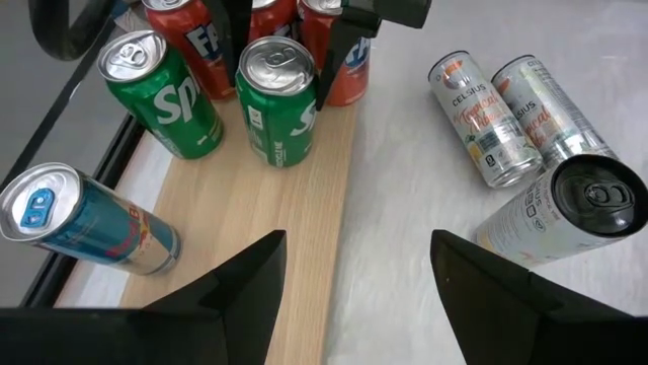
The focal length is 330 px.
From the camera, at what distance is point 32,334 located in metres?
0.036

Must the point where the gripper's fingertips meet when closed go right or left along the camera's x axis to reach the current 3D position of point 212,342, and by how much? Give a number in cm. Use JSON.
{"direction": "left", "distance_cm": 2.9}

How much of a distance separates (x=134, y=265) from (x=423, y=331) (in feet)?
0.867

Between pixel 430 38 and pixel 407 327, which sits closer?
pixel 407 327

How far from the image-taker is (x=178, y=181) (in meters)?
0.345

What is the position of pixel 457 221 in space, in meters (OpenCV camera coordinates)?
(0.140, 0.038, 0.352)

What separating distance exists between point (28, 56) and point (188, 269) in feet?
6.781

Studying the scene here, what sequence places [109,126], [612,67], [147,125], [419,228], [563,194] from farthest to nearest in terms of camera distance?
[109,126]
[612,67]
[419,228]
[147,125]
[563,194]

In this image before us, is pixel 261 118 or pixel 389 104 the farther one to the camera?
pixel 389 104

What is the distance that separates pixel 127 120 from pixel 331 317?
1.159 feet

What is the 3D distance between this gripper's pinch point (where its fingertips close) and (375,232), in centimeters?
25.0

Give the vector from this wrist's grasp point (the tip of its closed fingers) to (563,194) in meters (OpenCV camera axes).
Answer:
(0.134, -0.014, 0.088)

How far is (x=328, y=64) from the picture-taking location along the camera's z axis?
0.229 m

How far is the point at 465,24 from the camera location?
18.13 inches

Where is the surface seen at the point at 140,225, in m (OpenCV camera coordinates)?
(-0.144, 0.031, 0.252)

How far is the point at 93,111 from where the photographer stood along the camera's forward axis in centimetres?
147.7

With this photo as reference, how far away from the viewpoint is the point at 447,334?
12.18 inches

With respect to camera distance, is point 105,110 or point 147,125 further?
point 105,110

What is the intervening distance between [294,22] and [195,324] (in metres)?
0.293

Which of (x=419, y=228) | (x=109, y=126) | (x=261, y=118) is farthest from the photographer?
(x=109, y=126)

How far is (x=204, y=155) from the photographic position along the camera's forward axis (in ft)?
1.137

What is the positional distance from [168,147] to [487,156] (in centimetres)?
32.0

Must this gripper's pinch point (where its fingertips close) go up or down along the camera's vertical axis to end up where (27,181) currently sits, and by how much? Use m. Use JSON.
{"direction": "up", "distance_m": 0.021}

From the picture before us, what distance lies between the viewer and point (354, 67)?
0.309 meters

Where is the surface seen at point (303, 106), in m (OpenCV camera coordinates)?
(-0.018, -0.059, 0.245)

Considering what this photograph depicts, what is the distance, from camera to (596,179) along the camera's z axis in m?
0.199

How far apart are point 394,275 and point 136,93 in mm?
285
